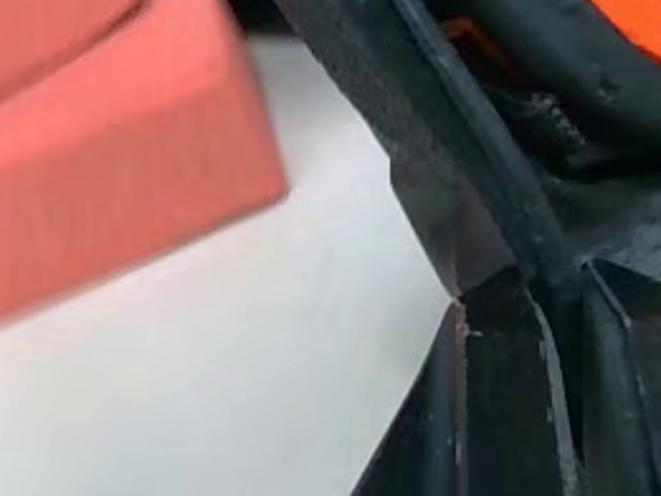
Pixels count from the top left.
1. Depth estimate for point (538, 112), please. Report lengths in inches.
About 3.8 in.
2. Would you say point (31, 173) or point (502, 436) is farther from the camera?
Point (31, 173).
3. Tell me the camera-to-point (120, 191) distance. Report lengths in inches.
About 10.7 in.
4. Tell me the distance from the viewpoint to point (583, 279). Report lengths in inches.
About 3.6 in.
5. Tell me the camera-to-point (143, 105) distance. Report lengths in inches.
About 10.5 in.
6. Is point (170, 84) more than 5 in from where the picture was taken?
Yes.
